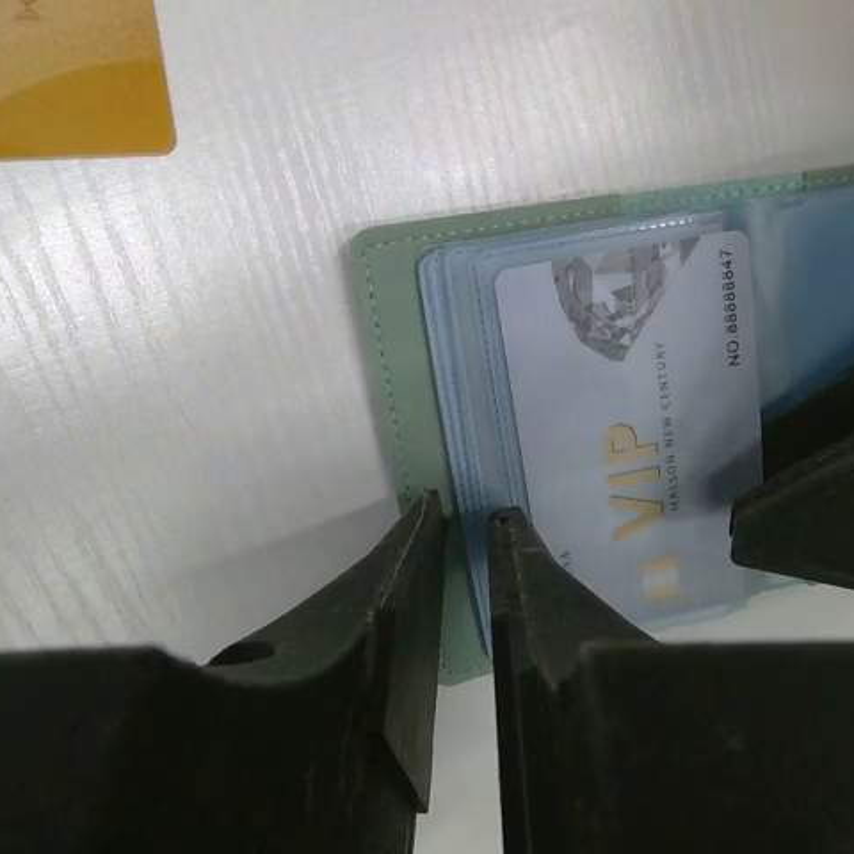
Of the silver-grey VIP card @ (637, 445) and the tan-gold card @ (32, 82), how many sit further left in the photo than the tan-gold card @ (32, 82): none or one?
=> none
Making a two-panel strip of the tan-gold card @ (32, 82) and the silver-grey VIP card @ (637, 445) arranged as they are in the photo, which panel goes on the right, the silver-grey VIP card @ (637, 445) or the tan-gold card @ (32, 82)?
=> the silver-grey VIP card
